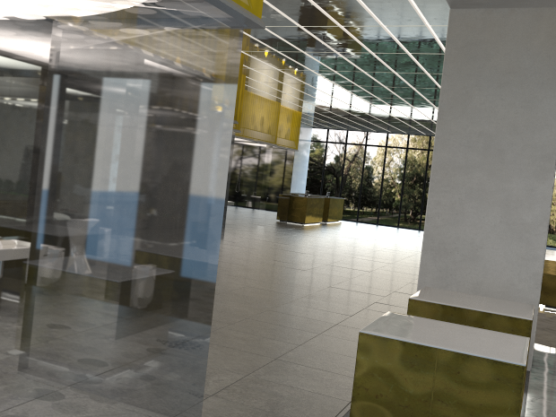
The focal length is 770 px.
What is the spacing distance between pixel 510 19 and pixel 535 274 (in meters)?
3.84

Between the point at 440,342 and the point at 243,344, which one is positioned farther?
the point at 243,344

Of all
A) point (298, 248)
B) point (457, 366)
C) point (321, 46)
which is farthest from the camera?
point (298, 248)

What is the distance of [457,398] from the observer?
24.3 feet

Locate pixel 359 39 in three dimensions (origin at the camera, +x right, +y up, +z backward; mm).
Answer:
(1820, 4033, -19521)

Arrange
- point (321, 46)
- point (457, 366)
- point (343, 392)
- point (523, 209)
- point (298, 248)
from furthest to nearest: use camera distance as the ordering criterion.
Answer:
1. point (298, 248)
2. point (321, 46)
3. point (523, 209)
4. point (343, 392)
5. point (457, 366)

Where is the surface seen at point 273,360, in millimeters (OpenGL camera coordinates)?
(-101, -2041, -10880)

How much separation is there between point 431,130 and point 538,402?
3759 cm

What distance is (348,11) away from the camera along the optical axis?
1640 cm

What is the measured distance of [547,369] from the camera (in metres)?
13.5

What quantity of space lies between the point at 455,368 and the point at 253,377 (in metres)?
3.07

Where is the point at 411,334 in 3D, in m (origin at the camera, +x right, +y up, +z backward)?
(1.13, -1.15, -7.82)

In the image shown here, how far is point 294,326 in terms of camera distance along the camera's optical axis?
1359 centimetres

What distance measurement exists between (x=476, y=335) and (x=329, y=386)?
7.53ft

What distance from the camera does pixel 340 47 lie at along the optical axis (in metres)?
20.8

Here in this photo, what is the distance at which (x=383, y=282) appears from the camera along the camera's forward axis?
71.4 ft

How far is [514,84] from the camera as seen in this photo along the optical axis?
13.1 meters

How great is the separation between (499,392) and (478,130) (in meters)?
6.65

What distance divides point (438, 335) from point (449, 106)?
6159 mm

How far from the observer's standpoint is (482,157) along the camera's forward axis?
13263 millimetres

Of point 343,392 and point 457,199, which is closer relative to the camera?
point 343,392

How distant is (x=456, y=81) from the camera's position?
13.3 metres

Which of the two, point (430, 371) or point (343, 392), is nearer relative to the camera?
point (430, 371)
